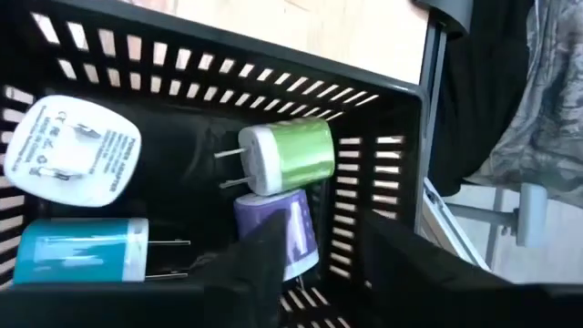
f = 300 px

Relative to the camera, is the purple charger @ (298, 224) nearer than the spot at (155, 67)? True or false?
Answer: false
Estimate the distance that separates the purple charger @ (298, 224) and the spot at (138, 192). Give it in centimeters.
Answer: 7.0
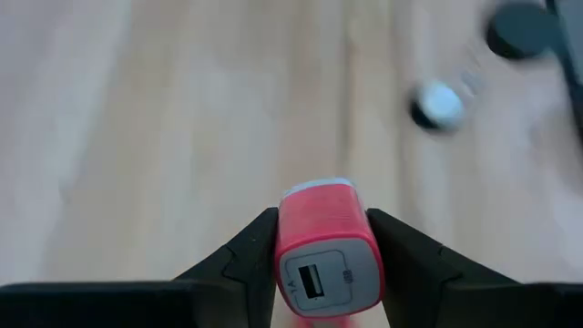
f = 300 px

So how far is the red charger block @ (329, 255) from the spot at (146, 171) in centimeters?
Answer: 17.6
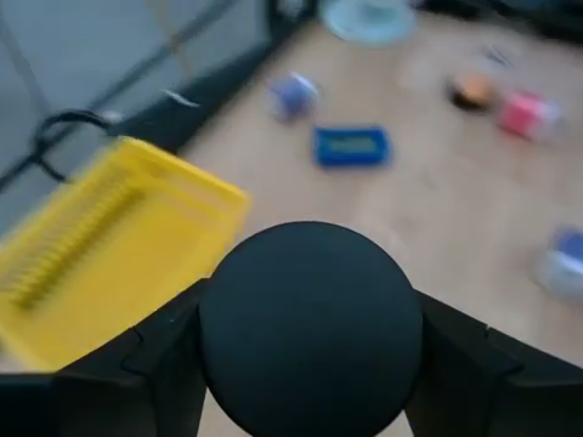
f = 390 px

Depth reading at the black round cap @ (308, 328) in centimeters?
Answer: 7.6
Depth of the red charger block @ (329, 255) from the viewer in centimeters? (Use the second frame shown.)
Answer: 7.7
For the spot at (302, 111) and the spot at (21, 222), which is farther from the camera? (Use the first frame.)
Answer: spot at (302, 111)
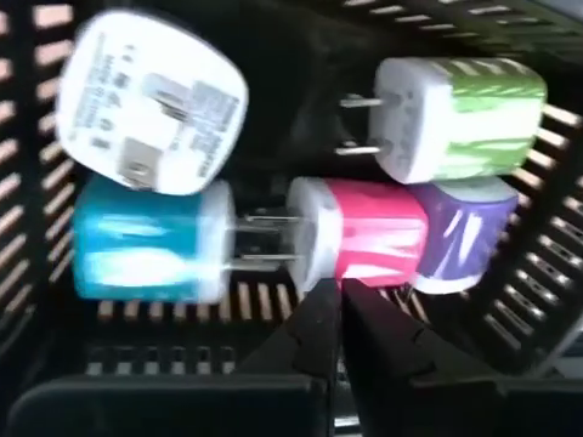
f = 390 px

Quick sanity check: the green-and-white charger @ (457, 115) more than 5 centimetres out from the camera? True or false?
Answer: true
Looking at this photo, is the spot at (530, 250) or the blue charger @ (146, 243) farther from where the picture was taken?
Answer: spot at (530, 250)
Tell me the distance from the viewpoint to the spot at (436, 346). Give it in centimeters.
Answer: 6.6
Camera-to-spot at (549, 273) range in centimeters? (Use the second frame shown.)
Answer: 23.0
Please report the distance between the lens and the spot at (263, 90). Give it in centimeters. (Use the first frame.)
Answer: 12.2
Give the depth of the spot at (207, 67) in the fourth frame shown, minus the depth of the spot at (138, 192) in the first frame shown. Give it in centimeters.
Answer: -5.4
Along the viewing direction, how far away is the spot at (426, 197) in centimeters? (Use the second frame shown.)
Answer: 23.5
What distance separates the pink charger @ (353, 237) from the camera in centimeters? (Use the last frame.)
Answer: 10.8
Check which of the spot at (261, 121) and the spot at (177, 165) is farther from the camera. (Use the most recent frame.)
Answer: spot at (261, 121)
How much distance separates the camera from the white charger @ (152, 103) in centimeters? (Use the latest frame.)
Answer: 7.3
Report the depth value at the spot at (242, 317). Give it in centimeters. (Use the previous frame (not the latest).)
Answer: 7.7
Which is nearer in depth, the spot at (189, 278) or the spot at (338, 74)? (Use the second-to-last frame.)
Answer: spot at (189, 278)
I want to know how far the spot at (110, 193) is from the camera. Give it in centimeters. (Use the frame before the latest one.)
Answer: 28.1
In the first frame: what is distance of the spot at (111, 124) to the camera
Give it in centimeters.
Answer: 9.1
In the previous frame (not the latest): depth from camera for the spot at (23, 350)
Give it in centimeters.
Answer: 19.0
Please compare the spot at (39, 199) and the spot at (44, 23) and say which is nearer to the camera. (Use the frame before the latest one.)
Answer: spot at (39, 199)
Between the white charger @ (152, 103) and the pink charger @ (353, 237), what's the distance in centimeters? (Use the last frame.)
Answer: 6.1
